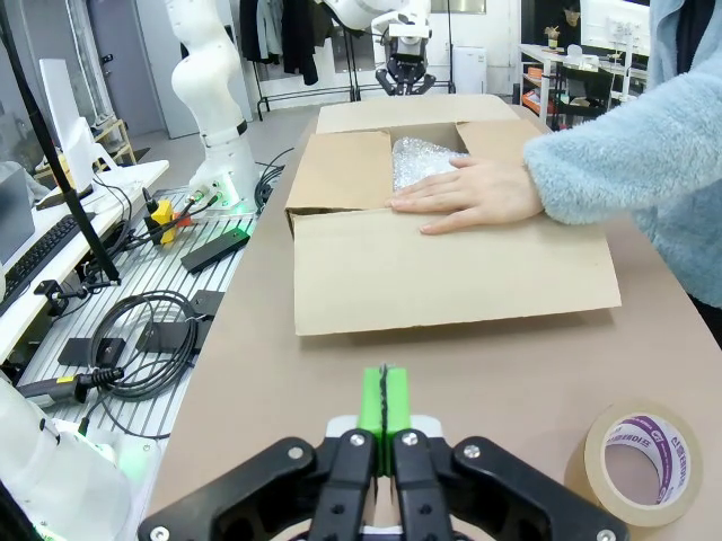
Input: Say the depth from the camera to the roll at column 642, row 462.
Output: Looks like 0.26 meters.
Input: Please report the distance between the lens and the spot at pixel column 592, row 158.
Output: It's 0.33 meters away.
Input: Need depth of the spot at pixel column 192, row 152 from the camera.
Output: It's 3.48 meters away.
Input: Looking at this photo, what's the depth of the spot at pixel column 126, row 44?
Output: 3.73 meters from the camera.
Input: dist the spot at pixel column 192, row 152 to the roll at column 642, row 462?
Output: Looks like 3.97 meters.
